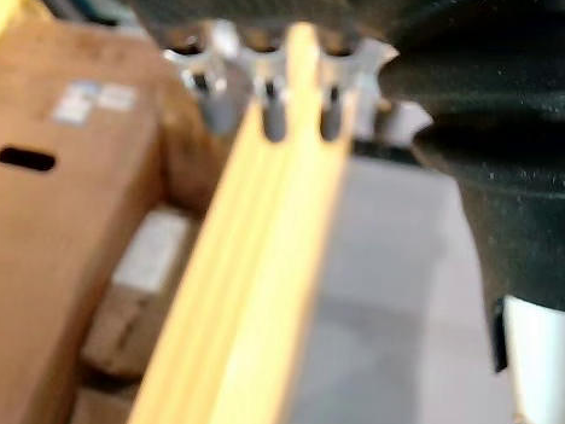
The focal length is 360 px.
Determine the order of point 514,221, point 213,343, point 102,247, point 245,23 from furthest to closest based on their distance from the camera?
point 102,247 → point 213,343 → point 245,23 → point 514,221

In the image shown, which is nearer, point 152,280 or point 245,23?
point 245,23

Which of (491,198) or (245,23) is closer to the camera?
(491,198)

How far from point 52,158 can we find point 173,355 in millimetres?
360

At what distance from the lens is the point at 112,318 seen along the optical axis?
43.9cm

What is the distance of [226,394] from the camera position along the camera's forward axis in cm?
22.8

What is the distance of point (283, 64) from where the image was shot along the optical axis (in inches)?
4.88

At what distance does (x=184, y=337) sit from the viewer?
0.235 metres

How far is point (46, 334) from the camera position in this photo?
1.307 feet

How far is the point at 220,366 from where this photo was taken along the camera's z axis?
8.93 inches

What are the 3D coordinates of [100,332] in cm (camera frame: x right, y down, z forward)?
(-21.2, 14.2, 43.3)

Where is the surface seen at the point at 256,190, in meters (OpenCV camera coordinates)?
(-0.019, -0.016, 0.269)

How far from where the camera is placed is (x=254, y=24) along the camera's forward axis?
0.087 meters

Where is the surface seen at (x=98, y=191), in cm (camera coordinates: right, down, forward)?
(-22.3, -2.4, 45.0)

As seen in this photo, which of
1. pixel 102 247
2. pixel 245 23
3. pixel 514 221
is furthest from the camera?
pixel 102 247

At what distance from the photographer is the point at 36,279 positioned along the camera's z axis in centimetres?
41.8

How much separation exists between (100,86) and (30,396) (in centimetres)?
37.9

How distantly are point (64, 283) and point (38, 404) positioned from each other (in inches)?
4.86

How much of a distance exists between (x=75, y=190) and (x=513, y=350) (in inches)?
19.18

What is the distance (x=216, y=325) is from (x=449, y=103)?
21.1 centimetres

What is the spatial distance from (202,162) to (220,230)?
0.855 feet

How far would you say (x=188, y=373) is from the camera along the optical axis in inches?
8.90

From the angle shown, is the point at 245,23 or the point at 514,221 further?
the point at 245,23
